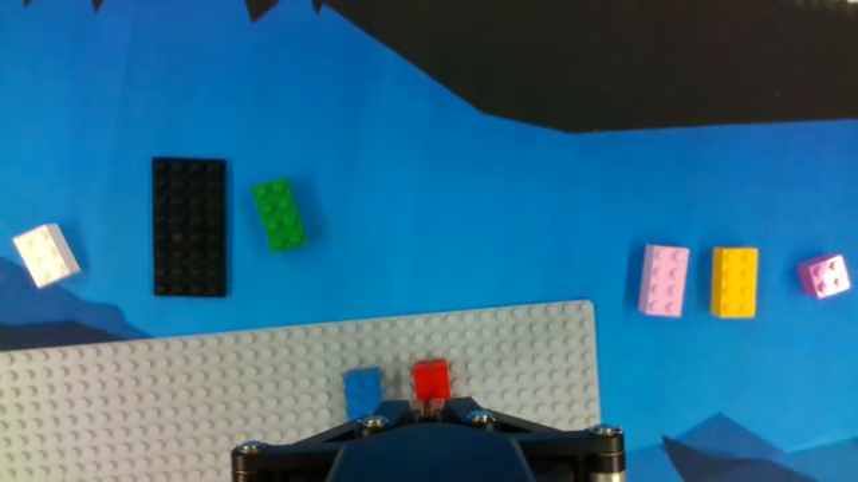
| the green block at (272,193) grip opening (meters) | 0.017 |
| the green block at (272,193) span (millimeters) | 31 |
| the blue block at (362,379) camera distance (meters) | 0.281 |
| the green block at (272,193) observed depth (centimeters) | 27.4 |
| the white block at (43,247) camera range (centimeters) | 27.4 |
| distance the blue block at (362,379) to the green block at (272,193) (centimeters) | 9.5 |
